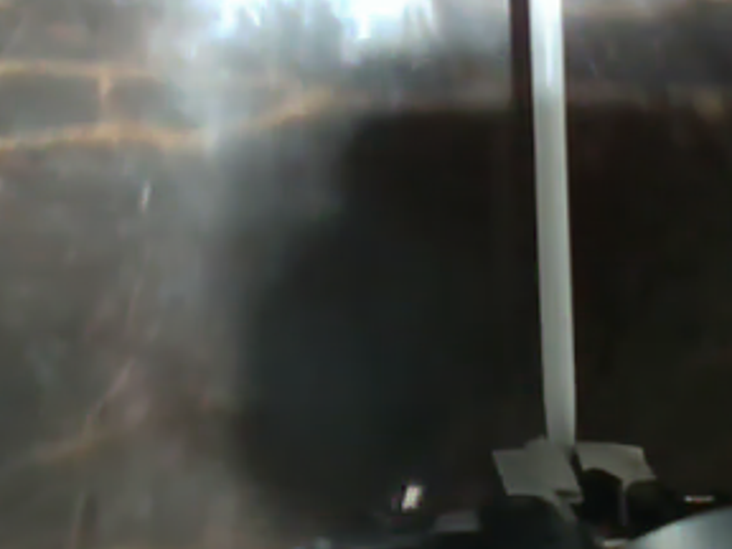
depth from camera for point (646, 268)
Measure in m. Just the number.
0.250
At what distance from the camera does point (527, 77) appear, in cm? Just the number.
24.0
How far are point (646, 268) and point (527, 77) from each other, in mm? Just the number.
49
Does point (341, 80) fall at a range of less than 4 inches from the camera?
no
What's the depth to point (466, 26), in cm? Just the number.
23.8
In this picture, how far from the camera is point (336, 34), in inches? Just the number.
9.4
